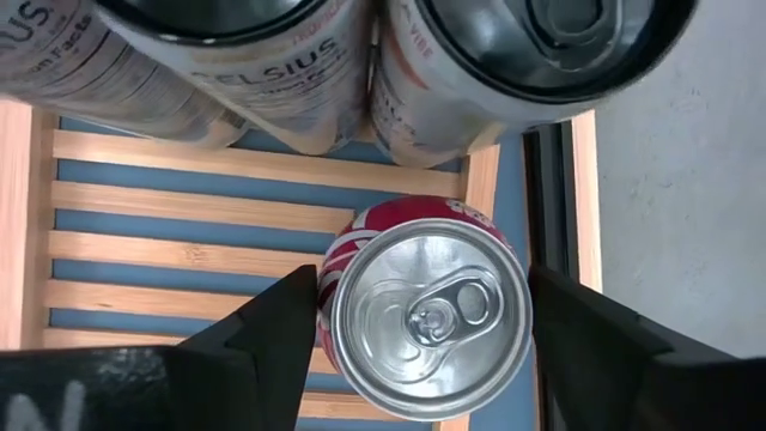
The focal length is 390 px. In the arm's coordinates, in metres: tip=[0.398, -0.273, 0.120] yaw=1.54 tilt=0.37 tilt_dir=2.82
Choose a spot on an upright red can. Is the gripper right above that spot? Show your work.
Upright red can: at (426, 317)
Going straight down, the gripper lands at: (422, 284)
Offset right in the picture ≈ -0.002 m
Offset up in the picture ≈ -0.006 m
Picture right, in the arm's axes = (cos(yaw), sin(yaw)) = (cos(1.54), sin(1.54)) = (0.031, 1.000)
Picture up, in the arm's axes = (-sin(yaw), cos(yaw)) = (-1.000, 0.031)
Move = offset right * picture right + offset up * picture up = -0.002 * (0.031, 1.000) + (-0.006) * (-1.000, 0.031) = (0.006, -0.002) m
Target = tip + move = (0.398, -0.273) + (0.006, -0.002) = (0.404, -0.275) m
Distance to move = sqrt(0.006^2 + (-0.002)^2) = 0.006 m
Lined up (within 0.02 m)? 0.006 < 0.02, so yes
